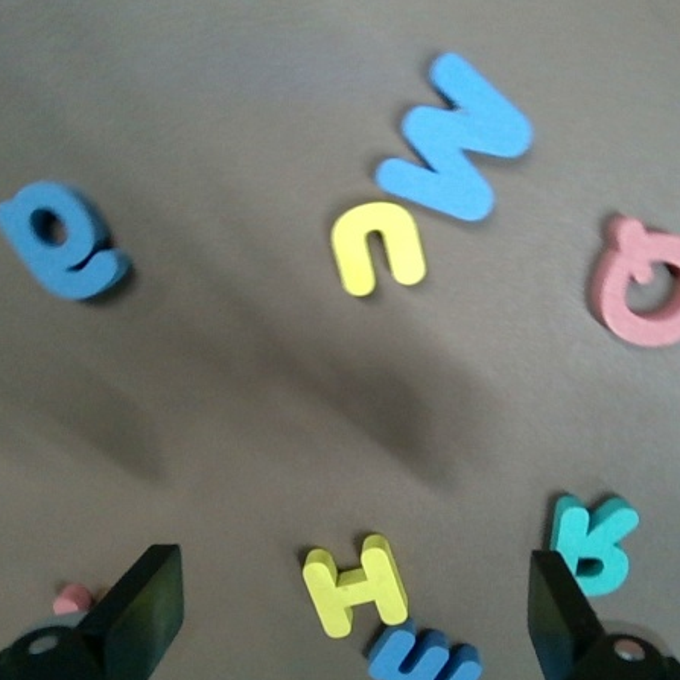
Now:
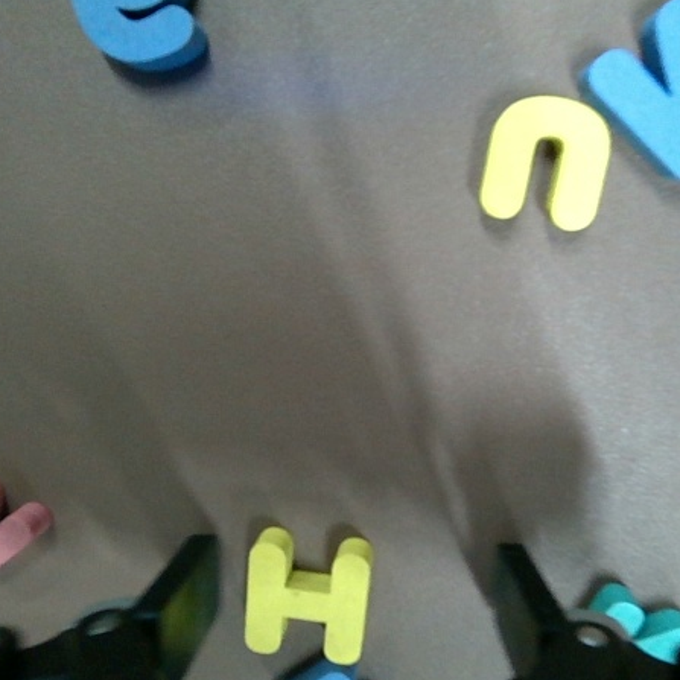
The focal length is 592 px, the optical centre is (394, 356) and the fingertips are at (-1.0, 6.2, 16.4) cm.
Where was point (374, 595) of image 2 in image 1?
[402, 568]
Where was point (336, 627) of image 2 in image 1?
[383, 600]
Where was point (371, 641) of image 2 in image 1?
[415, 600]
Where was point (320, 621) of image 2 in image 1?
[370, 600]
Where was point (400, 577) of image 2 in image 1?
[414, 549]
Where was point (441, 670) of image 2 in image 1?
[472, 601]
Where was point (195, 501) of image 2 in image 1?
[250, 552]
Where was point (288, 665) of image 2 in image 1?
[365, 638]
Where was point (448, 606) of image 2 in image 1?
[456, 555]
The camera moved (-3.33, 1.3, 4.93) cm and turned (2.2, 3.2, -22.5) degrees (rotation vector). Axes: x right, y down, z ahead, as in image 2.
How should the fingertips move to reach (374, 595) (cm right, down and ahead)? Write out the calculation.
In image 1: (402, 568)
Lens distortion: small
Without the rotation = (402, 568) rotated by (-2.2, -3.2, 22.5) degrees = (282, 575)
Disparity in x = 282 - 374 = -92 px
Pixels from centre = 282 - 394 = -112 px
Depth = (focal length · move right - pixels from centre · move ahead) / disparity = (592 · (-3.33) - (-112) · 4.93) / (-92) = (-1971.36 - (-552.16)) / (-92) = -1419.2 / (-92) = 15.4 cm
Right of the camera = (x - centre x) · depth / focal length = (374 - 394) · 15.4 / 592 = -0.5 cm
Down from the camera = (y - centre y) · depth / focal length = (595 - 356) · 15.4 / 592 = 6.2 cm
From the fingertips = (right, down, depth) - fingertips = (-0.5, 6.2, 15.4) - (-1.0, 6.2, 16.4) = (0.5, 0.0, -1.0) cm
Is that point where the fingertips would close? yes
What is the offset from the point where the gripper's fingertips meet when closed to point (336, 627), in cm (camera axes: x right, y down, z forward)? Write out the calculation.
In image 1: (383, 600)
Lens distortion: small
Without the rotation = (383, 600) rotated by (-2.2, -3.2, 22.5) degrees = (251, 598)
Disparity in x = 251 - 336 = -85 px
Pixels from centre = 251 - 394 = -143 px
Depth = (focal length · move right - pixels from centre · move ahead) / disparity = (592 · (-3.33) - (-143) · 4.93) / (-85) = (-1971.36 - (-704.99)) / (-85) = -1266.37 / (-85) = 14.9 cm
Right of the camera = (x - centre x) · depth / focal length = (336 - 394) · 14.9 / 592 = -1.5 cm
Down from the camera = (y - centre y) · depth / focal length = (627 - 356) · 14.9 / 592 = 6.8 cm
From the fingertips = (right, down, depth) - fingertips = (-1.5, 6.8, 14.9) - (-1.0, 6.2, 16.4) = (-0.5, 0.6, -1.5) cm
Is that point where the fingertips would close? yes
